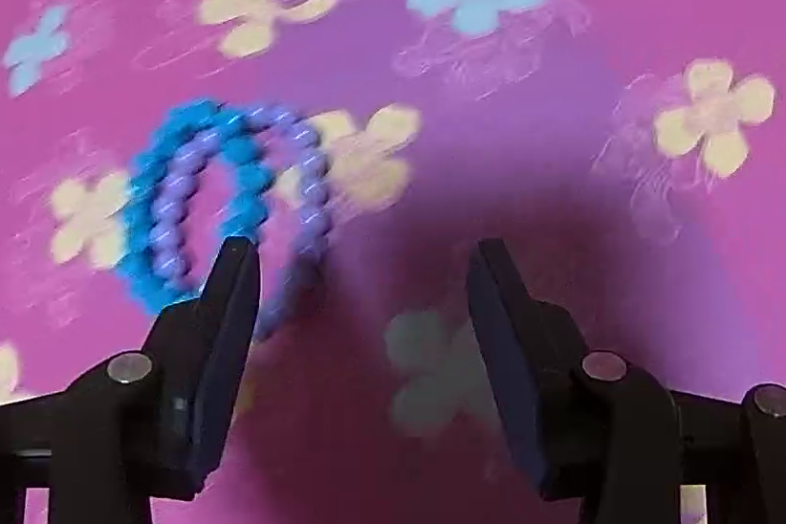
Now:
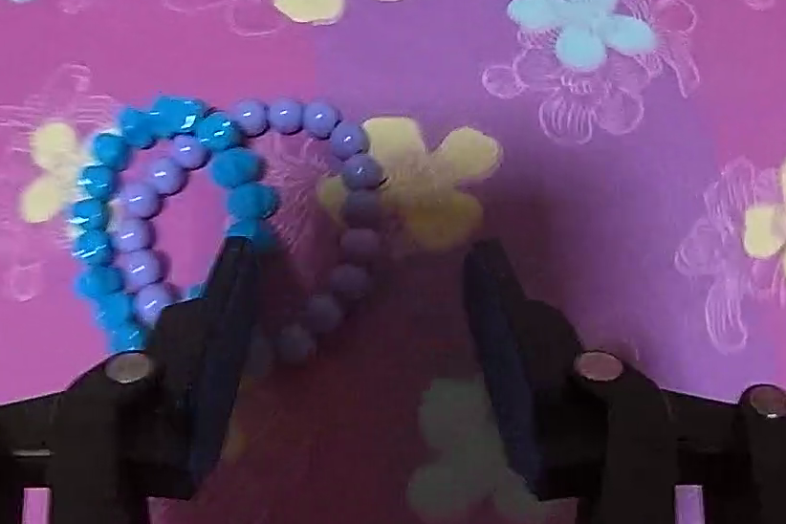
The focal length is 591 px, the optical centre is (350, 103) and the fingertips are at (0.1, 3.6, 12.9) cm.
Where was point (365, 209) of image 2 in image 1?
[318, 190]
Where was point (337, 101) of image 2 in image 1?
[284, 111]
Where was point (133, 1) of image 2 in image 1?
[109, 72]
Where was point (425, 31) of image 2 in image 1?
[343, 38]
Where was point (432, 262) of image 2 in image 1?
[375, 219]
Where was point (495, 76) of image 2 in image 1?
[405, 60]
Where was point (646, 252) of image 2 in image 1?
[563, 174]
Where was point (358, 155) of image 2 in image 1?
[306, 149]
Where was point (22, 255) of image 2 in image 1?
[57, 290]
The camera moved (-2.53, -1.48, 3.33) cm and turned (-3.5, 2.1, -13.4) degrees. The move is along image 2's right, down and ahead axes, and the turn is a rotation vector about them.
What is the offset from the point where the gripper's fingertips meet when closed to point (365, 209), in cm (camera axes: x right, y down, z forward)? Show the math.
In image 1: (318, 190)
Lens distortion: small
With the camera's turn undone = (318, 190) rotated by (3.5, -2.1, 13.4) degrees = (282, 142)
Disparity in x = 282 - 365 = -83 px
Pixels from centre = 282 - 350 = -68 px
Depth = (focal length * move right - pixels from centre * move ahead) / disparity = (591 * (-2.53) - (-68) * 3.33) / (-83) = (-1495.23 - (-226.44)) / (-83) = -1268.79 / (-83) = 15.3 cm
Right of the camera = (x - centre x) * depth / focal length = (365 - 350) * 15.3 / 591 = 0.4 cm
Down from the camera = (y - centre y) * depth / focal length = (209 - 103) * 15.3 / 591 = 2.7 cm
Offset = (right, down, depth) - fingertips = (0.4, 2.7, 15.3) - (0.1, 3.6, 12.9) = (0.3, -0.9, 2.4) cm
Between the fingers? no
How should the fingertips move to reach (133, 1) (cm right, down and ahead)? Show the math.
In image 1: (109, 72)
Lens distortion: too large to triangulate
Depth: about 18.0 cm
Right of the camera: about -7.0 cm
Down from the camera: about -3.3 cm
Offset = (right, down, depth) - fingertips = (-7.0, -3.3, 18.0) - (0.1, 3.6, 12.9) = (-7.1, -6.9, 5.1) cm
Between the fingers? no
